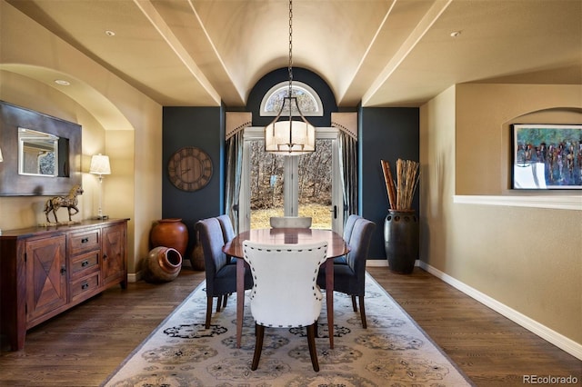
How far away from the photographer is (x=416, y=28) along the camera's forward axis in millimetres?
2990

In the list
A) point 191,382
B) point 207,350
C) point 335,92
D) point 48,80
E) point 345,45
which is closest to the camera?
point 191,382

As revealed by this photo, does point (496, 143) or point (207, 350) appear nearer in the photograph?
point (207, 350)

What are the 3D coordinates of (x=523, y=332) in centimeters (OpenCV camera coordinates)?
(203, 121, 269)

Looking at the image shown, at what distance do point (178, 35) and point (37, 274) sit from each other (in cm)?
252

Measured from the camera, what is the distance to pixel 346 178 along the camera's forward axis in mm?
5434

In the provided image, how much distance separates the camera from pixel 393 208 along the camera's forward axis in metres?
4.85

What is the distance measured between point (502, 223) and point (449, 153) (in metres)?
1.36

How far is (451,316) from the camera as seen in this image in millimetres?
3021

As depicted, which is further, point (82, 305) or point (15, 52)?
point (82, 305)

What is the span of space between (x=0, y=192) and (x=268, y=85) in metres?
4.11

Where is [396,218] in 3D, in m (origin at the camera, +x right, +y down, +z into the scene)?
(1.59, 0.37, 4.62)

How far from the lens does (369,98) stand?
475cm

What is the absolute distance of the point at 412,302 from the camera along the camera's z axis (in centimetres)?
343

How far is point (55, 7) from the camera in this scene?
2.35 metres

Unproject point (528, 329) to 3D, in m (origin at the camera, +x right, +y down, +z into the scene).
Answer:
(2.10, 1.20, 2.72)

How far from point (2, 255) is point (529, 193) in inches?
224

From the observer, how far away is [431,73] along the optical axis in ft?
12.0

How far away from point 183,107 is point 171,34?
2.19 metres

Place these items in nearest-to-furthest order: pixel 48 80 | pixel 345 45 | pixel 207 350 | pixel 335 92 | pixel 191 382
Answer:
pixel 191 382, pixel 207 350, pixel 48 80, pixel 345 45, pixel 335 92

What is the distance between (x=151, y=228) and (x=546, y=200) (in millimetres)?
4793

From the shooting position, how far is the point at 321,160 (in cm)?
565

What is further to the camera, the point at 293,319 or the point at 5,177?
the point at 5,177
